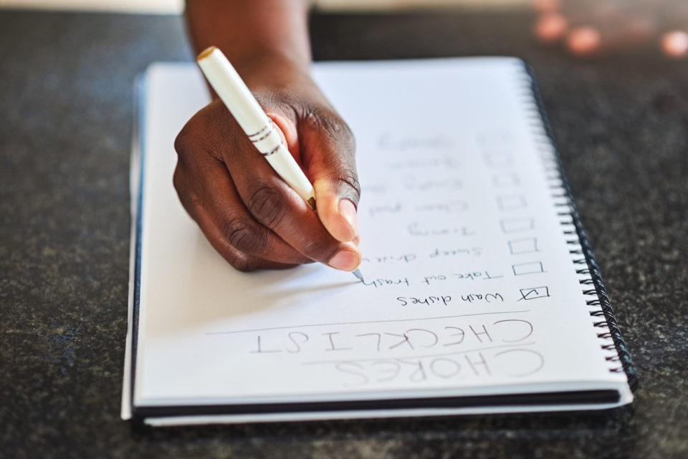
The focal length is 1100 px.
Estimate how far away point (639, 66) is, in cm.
69.9
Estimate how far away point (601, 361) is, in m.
0.487
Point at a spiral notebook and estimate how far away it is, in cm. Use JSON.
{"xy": [423, 268], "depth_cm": 53.3}
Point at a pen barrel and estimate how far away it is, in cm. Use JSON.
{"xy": [254, 121], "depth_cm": 48.7}
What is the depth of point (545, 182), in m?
0.590
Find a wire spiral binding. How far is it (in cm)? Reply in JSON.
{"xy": [575, 235], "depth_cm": 55.4}
